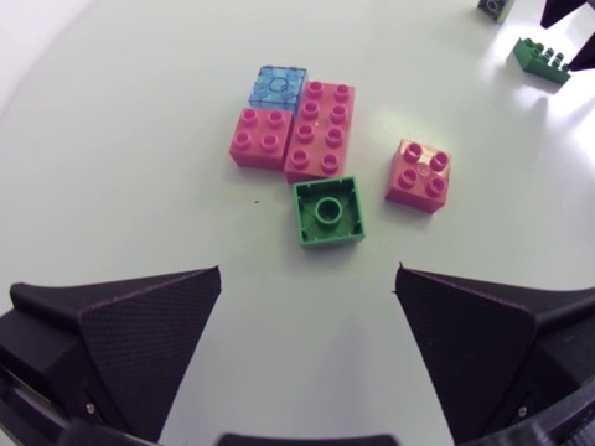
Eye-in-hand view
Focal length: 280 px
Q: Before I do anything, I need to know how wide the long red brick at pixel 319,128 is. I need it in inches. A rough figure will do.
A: ~1 in.
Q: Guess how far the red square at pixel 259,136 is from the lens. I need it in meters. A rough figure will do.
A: ~0.15 m.
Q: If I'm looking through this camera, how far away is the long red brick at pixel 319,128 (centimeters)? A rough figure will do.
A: ~15 cm.
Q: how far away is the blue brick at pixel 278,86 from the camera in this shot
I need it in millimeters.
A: ~166 mm.
